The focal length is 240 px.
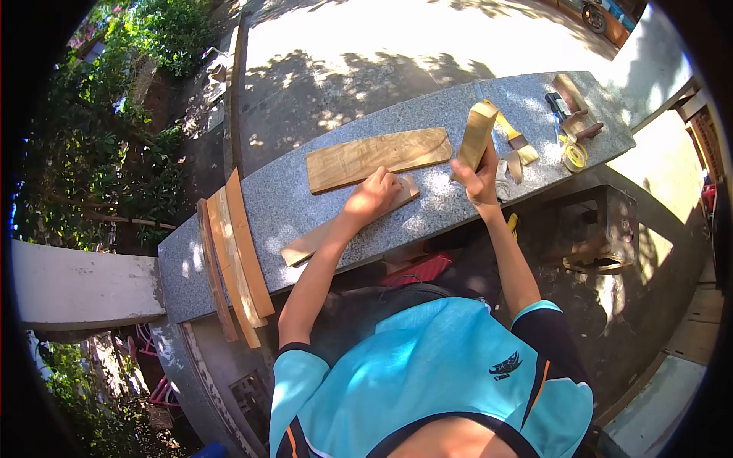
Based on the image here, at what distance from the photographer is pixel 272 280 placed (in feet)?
1.632

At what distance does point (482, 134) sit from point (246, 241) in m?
0.519

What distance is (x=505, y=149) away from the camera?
42.7 centimetres

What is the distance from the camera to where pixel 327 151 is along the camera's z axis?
1.607ft

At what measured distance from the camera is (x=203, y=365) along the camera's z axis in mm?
601

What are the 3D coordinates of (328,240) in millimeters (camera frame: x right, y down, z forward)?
(-72, 7, 394)

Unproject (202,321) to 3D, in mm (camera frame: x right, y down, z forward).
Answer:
(-732, 369, 777)

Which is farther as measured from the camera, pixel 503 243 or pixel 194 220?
pixel 194 220

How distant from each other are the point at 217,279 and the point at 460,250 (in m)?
0.654

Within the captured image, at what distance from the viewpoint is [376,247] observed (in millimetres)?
457

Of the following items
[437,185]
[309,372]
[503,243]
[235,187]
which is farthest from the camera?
[235,187]

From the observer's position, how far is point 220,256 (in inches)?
21.07

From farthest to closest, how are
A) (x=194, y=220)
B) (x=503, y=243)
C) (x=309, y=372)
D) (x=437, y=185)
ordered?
(x=194, y=220) → (x=437, y=185) → (x=503, y=243) → (x=309, y=372)

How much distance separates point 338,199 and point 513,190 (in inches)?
14.49

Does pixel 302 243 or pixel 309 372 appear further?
pixel 302 243

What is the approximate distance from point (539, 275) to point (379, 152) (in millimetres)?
1054

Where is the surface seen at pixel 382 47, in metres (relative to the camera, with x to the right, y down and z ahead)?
(0.105, -1.668, 1.568)

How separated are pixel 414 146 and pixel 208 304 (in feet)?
2.233

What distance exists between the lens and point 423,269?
616mm

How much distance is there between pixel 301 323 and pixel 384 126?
432 mm

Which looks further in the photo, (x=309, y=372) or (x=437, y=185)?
(x=437, y=185)

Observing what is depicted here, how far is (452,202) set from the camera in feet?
1.435

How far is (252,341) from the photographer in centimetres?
48.3
